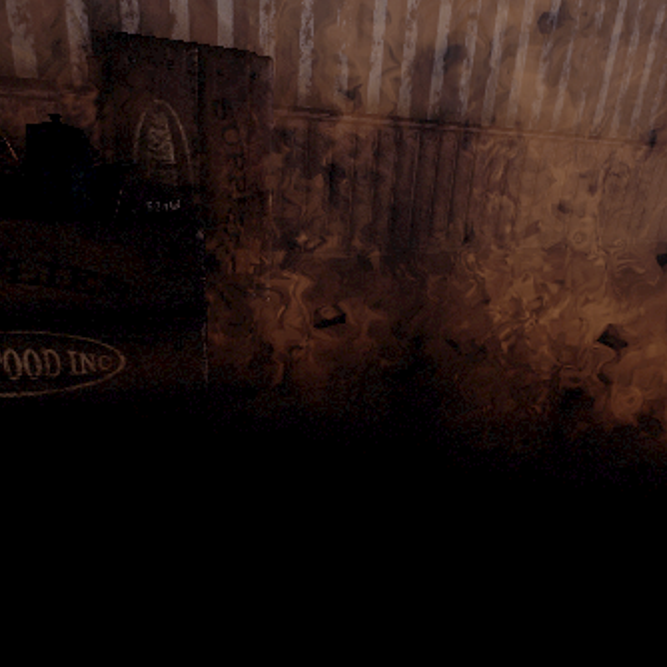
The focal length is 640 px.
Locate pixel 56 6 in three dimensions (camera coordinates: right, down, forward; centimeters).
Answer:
(-117, -142, 319)

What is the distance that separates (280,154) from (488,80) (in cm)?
155

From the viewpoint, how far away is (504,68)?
14.1 ft

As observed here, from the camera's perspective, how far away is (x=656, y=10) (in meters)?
4.71

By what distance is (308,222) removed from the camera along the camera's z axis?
13.3 ft

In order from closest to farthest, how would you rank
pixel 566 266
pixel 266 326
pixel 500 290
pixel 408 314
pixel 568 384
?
pixel 568 384, pixel 266 326, pixel 408 314, pixel 500 290, pixel 566 266

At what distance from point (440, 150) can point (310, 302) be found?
1604 millimetres

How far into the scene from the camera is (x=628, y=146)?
5038 millimetres

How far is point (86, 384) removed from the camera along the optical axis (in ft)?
7.21

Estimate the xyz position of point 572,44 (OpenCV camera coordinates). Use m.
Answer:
(1.71, -2.04, 4.48)

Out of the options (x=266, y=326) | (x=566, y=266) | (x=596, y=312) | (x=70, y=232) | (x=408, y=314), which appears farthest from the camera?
(x=566, y=266)

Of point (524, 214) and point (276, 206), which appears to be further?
point (524, 214)

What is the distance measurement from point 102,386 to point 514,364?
1659mm

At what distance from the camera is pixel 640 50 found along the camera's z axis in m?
4.78

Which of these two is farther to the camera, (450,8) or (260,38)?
(450,8)

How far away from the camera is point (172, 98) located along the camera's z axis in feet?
8.69

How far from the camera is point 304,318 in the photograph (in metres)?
3.16

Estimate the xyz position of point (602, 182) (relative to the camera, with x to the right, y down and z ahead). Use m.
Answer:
(2.21, -1.24, 5.05)

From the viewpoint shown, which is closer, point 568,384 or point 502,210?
point 568,384

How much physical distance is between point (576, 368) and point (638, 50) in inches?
129

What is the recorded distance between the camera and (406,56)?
3.97 m

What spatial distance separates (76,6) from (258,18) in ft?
2.76

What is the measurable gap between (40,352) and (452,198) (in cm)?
305
